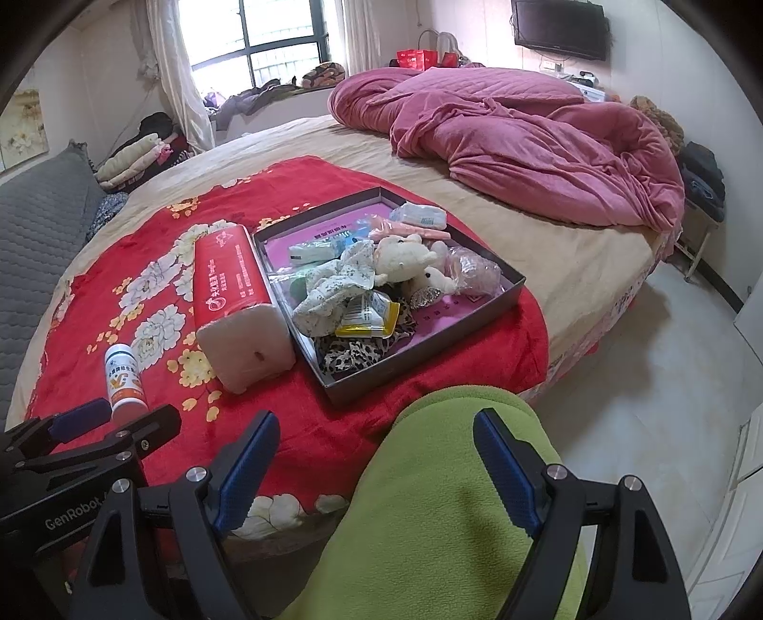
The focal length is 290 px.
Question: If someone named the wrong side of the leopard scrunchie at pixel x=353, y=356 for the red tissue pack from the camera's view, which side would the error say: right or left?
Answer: right

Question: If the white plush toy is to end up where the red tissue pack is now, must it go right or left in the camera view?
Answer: left

